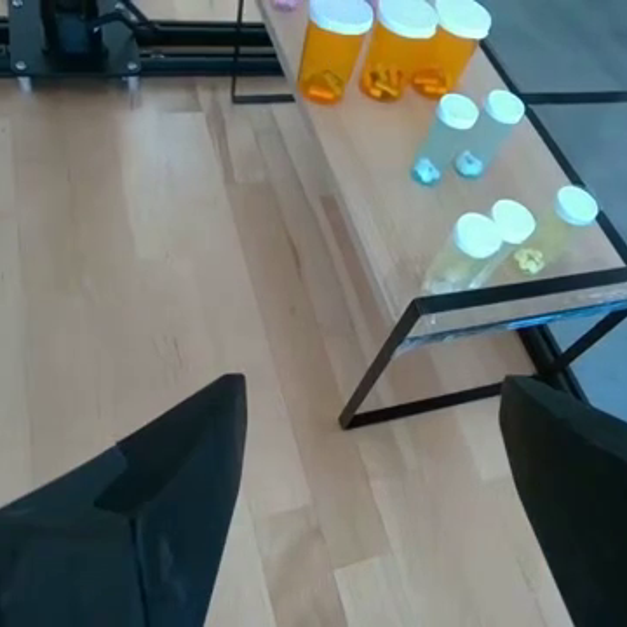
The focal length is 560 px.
### Fingertips to the white round cap located at (478,235), what's the distance in cm? A rough figure will do.
23 centimetres

### Fingertips to the small bottle located at (458,112), what's the distance in cm? A rough figure will do.
31 centimetres

